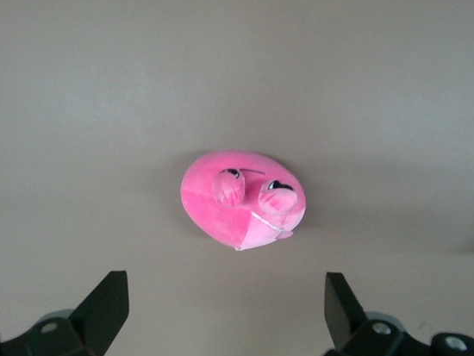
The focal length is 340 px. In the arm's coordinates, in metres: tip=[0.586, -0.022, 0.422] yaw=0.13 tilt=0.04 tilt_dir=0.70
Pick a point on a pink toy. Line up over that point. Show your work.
Pink toy: pixel (240, 201)
Where the gripper would land: (232, 203)
Offset right in the image ≈ 0.011 m
Offset up in the image ≈ 0.001 m
Image right, in the arm's axes = (cos(yaw), sin(yaw)) = (cos(0.13), sin(0.13)) = (0.992, 0.130)
Image up, in the arm's axes = (-sin(yaw), cos(yaw)) = (-0.130, 0.992)
Move = offset right * image right + offset up * image up = 0.011 * (0.992, 0.130) + 0.001 * (-0.130, 0.992) = (0.011, 0.002) m
Target = tip + move = (0.586, -0.022) + (0.011, 0.002) = (0.597, -0.020) m
Distance to move = sqrt(0.011^2 + 0.002^2) = 0.011 m
Lined up to begin with (within 0.02 m)? 0.011 < 0.02, so yes
